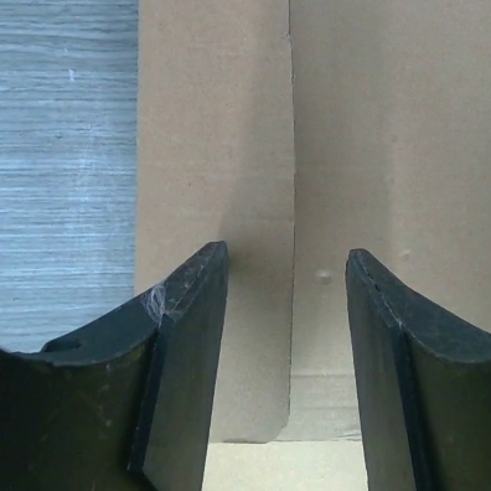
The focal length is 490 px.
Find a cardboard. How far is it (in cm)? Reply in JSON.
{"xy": [216, 124], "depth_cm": 17.3}
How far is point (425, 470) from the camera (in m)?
0.07
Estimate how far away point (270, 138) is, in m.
0.18
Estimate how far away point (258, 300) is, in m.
0.17
